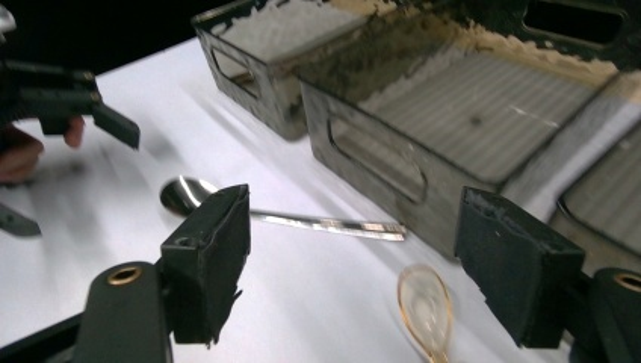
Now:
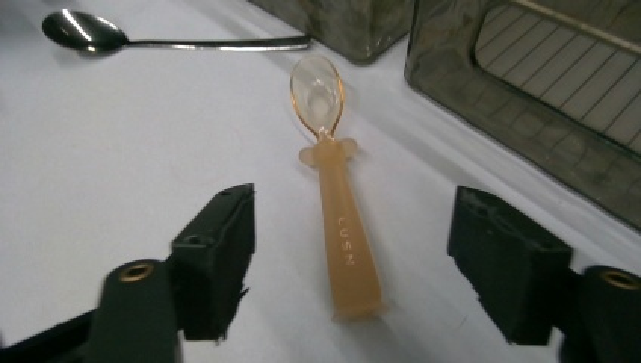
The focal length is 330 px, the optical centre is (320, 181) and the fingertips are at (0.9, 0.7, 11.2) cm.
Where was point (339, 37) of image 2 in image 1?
[433, 231]
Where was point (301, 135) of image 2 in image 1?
[410, 345]
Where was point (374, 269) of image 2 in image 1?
out of view
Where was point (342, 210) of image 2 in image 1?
out of view
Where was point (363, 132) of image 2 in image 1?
[469, 345]
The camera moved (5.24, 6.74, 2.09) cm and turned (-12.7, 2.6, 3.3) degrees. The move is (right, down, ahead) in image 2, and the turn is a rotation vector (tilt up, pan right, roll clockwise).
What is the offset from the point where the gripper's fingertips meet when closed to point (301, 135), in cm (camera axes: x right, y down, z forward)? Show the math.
Same point in image 1: (410, 345)
Lens distortion: small
Without the rotation = (410, 345) rotated by (12.7, -2.6, -3.3) degrees = (394, 256)
Disparity in y = 256 - 135 = 121 px
Pixels from centre = 256 - 181 = 75 px
Depth = (focal length × move down - pixels from centre × move ahead) / disparity = (330 × 6.74 - 75 × 2.09) / 121 = (2224.2 - 156.75) / 121 = 2067.45 / 121 = 17.1 cm
Right of the camera = (x - centre x) × depth / focal length = (301 - 320) × 17.1 / 330 = -1.0 cm
Down from the camera = (y - centre y) × depth / focal length = (135 - 181) × 17.1 / 330 = -2.4 cm
Offset = (right, down, depth) - fingertips = (-1.0, -2.4, 17.1) - (0.9, 0.7, 11.2) = (-1.9, -3.1, 5.9) cm
Between the fingers? no
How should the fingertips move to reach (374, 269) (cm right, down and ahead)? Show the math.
Same point in image 1: out of view, so can't triangulate
Depth by eye ≈ 11.9 cm
Right of the camera = (x - centre x) × depth / focal length = (374 - 320) × 11.9 / 330 = 1.9 cm
Down from the camera = (y - centre y) × depth / focal length = (269 - 181) × 11.9 / 330 = 3.2 cm
Offset = (right, down, depth) - fingertips = (1.9, 3.2, 11.9) - (0.9, 0.7, 11.2) = (1.0, 2.5, 0.7) cm
Between the fingers? no
